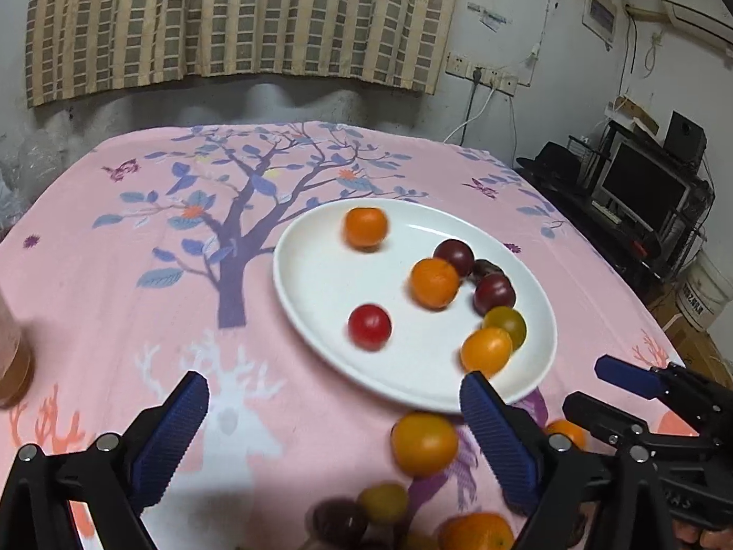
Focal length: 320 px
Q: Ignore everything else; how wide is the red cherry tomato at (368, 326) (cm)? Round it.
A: 3
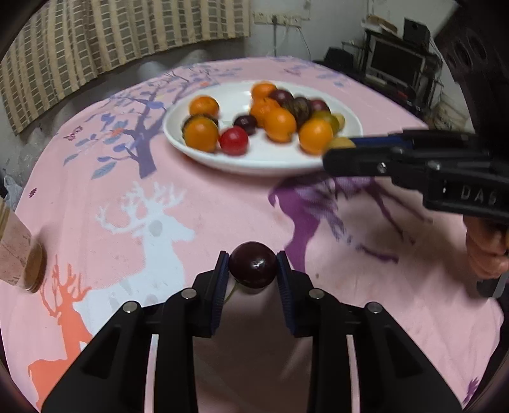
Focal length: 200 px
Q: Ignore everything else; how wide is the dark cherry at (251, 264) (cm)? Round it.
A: 3
